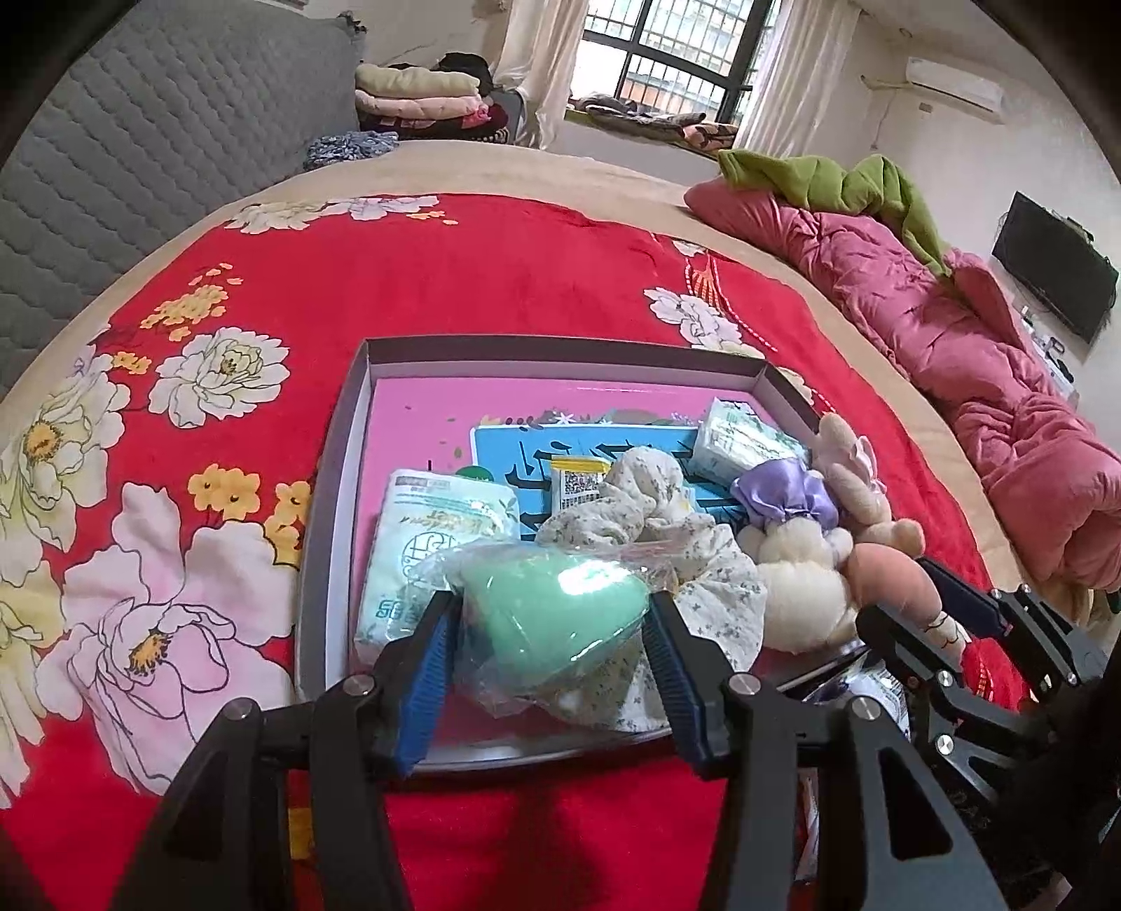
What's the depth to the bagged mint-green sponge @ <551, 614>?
10.5 centimeters
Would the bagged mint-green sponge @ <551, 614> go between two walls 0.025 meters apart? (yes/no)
no
